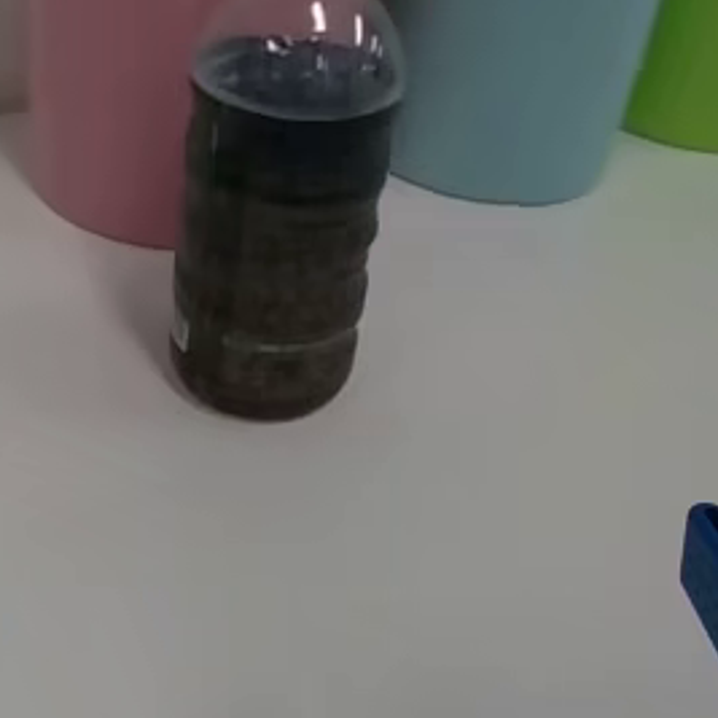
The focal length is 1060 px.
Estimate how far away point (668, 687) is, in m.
0.284
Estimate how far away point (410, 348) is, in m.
0.422
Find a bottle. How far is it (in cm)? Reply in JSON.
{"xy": [291, 108], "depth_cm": 31.5}
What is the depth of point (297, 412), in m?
0.374
